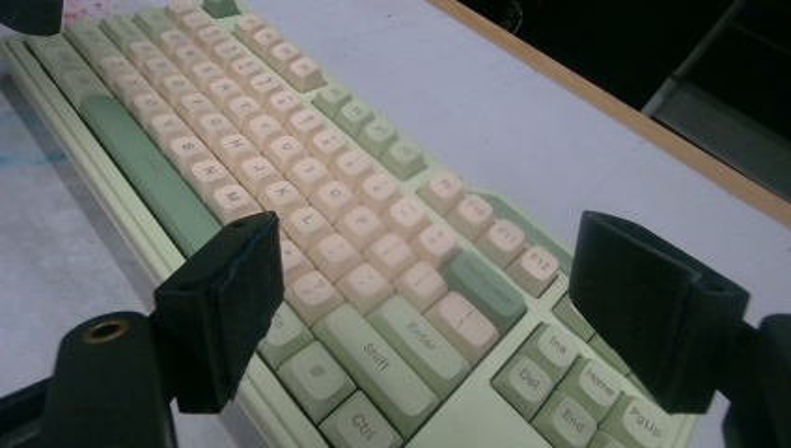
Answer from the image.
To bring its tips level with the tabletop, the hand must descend 0.08 metres.
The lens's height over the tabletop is 0.17 metres.
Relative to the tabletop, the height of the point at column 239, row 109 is 0.03 metres.
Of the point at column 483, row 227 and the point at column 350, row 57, the point at column 350, row 57 is lower.
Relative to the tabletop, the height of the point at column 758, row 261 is 0.00 metres.
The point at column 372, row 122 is 0.04 metres above the tabletop.
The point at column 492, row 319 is 0.03 metres above the tabletop.
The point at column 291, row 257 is 0.03 metres above the tabletop.
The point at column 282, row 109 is 0.03 metres above the tabletop.
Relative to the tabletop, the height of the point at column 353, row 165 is 0.03 metres.
